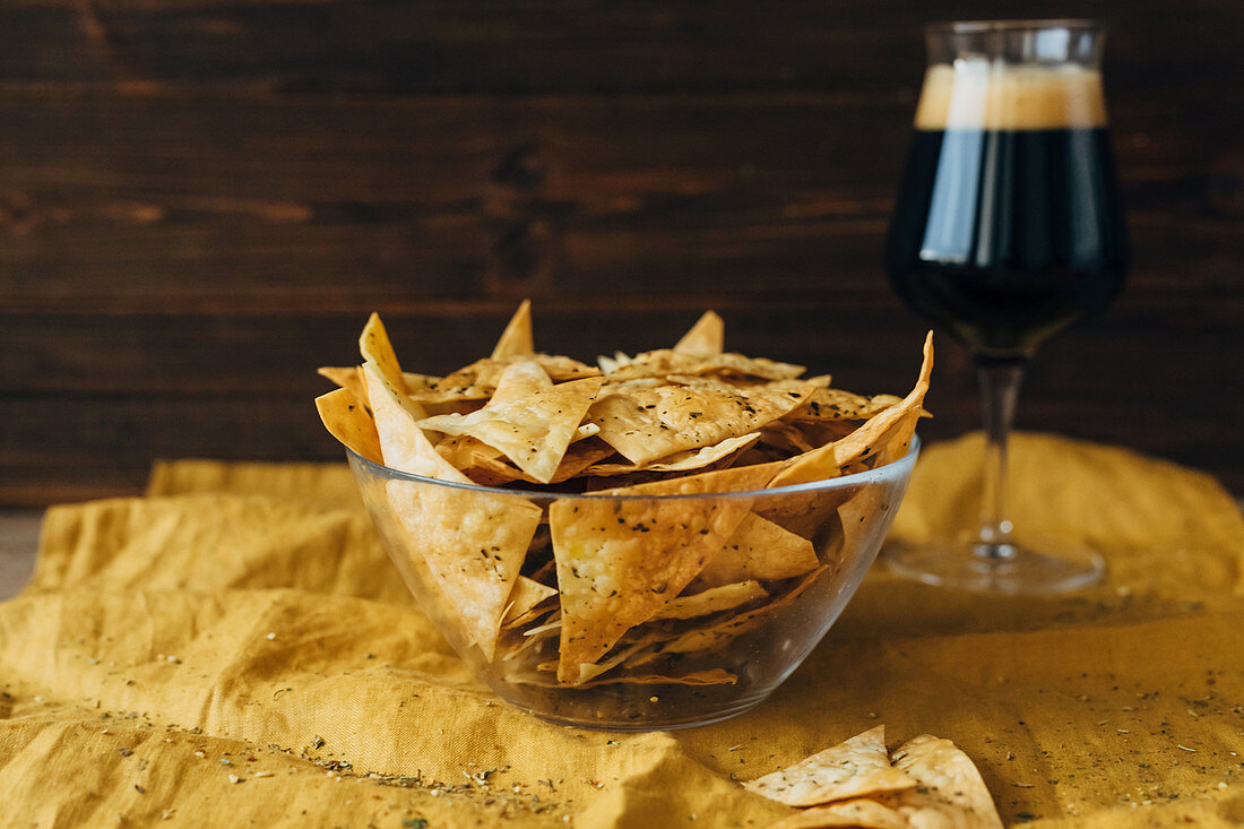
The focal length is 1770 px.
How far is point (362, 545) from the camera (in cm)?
69.3
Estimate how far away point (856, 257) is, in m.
0.84
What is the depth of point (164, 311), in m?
0.85
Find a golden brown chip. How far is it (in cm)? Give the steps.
Pixel: (450, 518)
Edge pixels: (365, 363), (495, 642)
Span in pixels = sqrt((495 - 365)^2 + (642 - 363)^2) = 308 px
Physical span ≈ 8.7 cm
Depth = focal length * physical span / span in pixels = 1770 * 8.7 / 308 = 50.0 cm
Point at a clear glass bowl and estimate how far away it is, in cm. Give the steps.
Pixel: (666, 642)
Edge pixels: (426, 613), (860, 578)
Span in pixels = sqrt((860 - 426)^2 + (613 - 578)^2) = 435 px
Physical span ≈ 12.7 cm
Depth = focal length * physical span / span in pixels = 1770 * 12.7 / 435 = 51.7 cm
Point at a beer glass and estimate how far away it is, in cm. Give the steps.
Pixel: (1009, 249)
Edge pixels: (994, 588), (1014, 25)
Span in pixels = sqrt((1014 - 994)^2 + (588 - 25)^2) = 563 px
Physical span ≈ 20.8 cm
Depth = focal length * physical span / span in pixels = 1770 * 20.8 / 563 = 65.4 cm
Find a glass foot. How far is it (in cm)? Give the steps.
Pixel: (995, 566)
Edge pixels: (881, 558), (1105, 570)
Span in pixels = sqrt((1105 - 881)^2 + (570 - 558)^2) = 224 px
Physical span ≈ 8.8 cm
Depth = focal length * physical span / span in pixels = 1770 * 8.8 / 224 = 69.5 cm
